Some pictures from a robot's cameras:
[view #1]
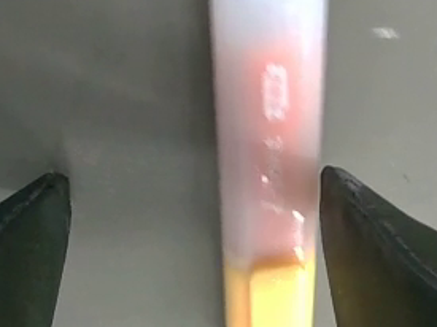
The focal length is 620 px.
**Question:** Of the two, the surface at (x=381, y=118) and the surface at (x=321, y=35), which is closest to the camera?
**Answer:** It's the surface at (x=321, y=35).

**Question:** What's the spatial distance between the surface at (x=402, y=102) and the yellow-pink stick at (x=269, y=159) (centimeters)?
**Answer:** About 3.7 cm apart.

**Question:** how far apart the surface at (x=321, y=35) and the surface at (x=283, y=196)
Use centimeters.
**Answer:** roughly 4.0 cm

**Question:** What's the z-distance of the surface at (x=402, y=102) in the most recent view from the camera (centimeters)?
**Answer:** Roughly 15.1 cm from the viewpoint.

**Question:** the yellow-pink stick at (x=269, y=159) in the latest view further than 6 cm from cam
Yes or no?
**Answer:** Yes

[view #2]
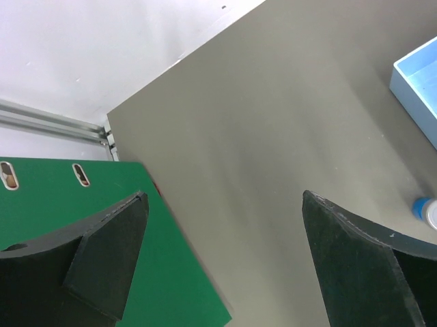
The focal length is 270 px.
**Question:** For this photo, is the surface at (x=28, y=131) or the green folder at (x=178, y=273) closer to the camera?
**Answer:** The green folder at (x=178, y=273) is nearer.

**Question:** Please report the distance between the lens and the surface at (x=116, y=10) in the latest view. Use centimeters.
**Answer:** 32.7 cm or so.

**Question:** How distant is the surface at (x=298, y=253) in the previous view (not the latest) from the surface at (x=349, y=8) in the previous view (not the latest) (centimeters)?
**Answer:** ~6.1 cm

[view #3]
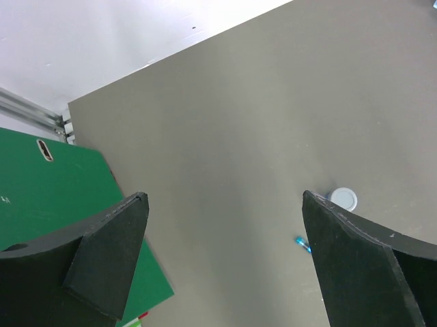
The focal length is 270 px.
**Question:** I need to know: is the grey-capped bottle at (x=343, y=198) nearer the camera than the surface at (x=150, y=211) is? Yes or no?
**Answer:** Yes

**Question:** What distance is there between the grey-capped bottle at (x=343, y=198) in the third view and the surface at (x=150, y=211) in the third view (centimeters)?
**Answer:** Roughly 29.6 cm.

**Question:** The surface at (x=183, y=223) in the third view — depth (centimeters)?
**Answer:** Roughly 43.2 cm.

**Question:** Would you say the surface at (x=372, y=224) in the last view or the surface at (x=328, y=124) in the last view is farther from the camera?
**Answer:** The surface at (x=328, y=124) in the last view is the farther one.

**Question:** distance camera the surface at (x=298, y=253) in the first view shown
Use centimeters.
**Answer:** 15.8 cm or so.

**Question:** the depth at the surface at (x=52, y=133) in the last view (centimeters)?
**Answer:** Close to 52.8 cm.

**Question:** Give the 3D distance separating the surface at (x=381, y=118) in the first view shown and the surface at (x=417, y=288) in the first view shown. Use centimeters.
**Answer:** It comes to 7.3 cm.

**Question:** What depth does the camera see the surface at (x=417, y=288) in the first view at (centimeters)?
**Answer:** Depth: 8.6 cm.

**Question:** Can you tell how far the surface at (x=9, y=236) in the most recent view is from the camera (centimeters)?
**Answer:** About 25.0 cm from the camera.

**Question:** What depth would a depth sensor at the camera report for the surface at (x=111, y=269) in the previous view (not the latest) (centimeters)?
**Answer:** I'd say 10.4 cm.

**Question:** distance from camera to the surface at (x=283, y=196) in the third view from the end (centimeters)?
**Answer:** Around 14.6 cm.

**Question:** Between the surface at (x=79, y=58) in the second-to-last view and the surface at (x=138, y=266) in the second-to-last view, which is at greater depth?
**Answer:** It would be the surface at (x=79, y=58) in the second-to-last view.

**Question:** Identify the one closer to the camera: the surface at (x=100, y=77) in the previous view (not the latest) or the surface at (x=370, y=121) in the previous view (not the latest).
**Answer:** The surface at (x=370, y=121) in the previous view (not the latest) is nearer.

